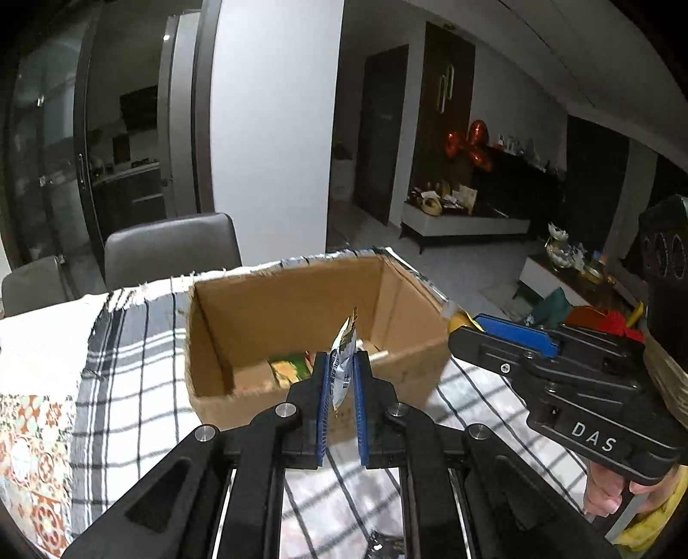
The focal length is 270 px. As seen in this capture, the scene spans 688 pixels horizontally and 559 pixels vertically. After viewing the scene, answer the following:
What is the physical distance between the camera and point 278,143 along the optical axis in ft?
3.588

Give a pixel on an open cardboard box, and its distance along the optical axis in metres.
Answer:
(387, 370), 0.196 metres

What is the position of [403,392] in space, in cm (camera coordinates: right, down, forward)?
(6.0, 9.6, 23.7)

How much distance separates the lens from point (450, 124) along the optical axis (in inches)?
79.46

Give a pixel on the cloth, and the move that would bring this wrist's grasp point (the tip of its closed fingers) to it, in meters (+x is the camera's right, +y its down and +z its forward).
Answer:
(129, 387), offset (-0.313, 0.106, 0.149)

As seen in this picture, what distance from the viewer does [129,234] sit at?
485 mm

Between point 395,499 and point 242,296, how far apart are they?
0.279 metres

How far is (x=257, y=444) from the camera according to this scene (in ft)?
0.209

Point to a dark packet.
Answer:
(387,546)

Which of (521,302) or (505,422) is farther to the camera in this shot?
(521,302)

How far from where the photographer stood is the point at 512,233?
108.38 inches

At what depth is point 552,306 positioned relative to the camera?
44.8 centimetres

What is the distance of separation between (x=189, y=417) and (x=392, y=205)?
2770 mm

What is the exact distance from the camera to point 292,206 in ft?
4.315

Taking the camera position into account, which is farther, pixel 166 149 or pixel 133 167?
pixel 133 167

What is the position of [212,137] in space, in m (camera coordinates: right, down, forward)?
(-0.586, -0.705, 0.951)

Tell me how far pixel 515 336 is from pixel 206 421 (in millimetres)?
210

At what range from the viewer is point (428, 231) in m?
2.238

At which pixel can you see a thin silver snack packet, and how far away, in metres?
(342, 366), 0.112 metres

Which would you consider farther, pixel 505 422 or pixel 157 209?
pixel 157 209

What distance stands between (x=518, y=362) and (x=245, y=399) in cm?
15.9
